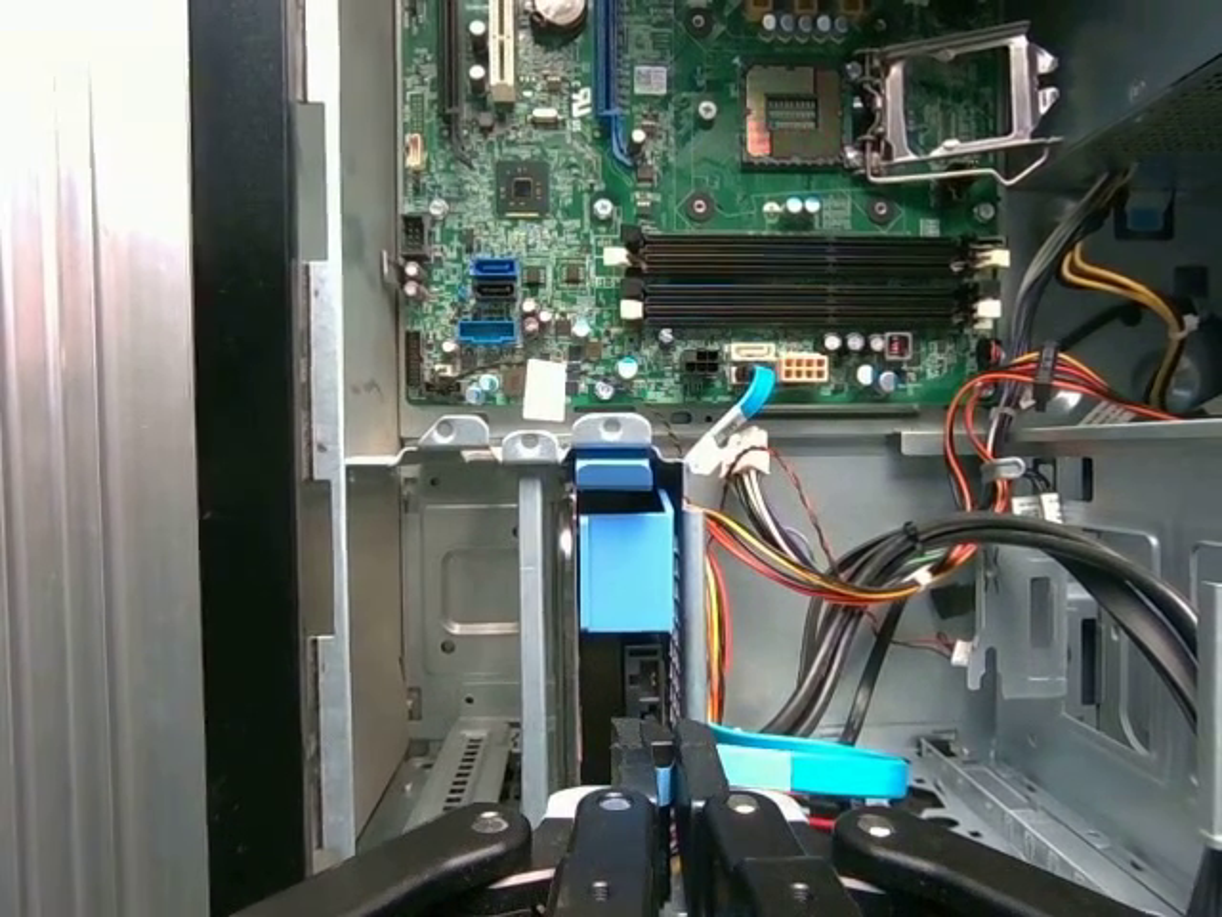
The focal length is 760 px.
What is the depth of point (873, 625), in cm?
32.8
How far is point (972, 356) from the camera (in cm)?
31.5
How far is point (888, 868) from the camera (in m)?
0.102
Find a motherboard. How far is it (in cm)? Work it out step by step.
Location: (646, 205)
Edges: (401, 204), (995, 204)
Size in the image = 995 − 401 = 594 px
Real size ≈ 24.5 cm
Depth = focal length × real size ÷ size in the image = 760 × 24.5 ÷ 594 = 31.3 cm
